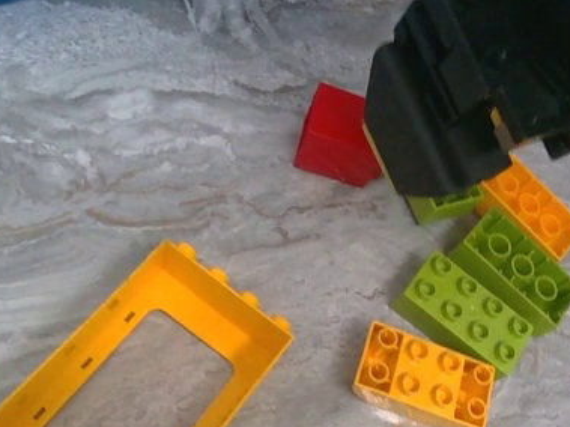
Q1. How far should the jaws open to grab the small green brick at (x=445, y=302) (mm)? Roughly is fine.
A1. Approx. 35 mm.

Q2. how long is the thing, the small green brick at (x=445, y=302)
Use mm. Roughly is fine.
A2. Approx. 63 mm.

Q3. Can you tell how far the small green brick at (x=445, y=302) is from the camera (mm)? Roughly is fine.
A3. Approx. 277 mm.

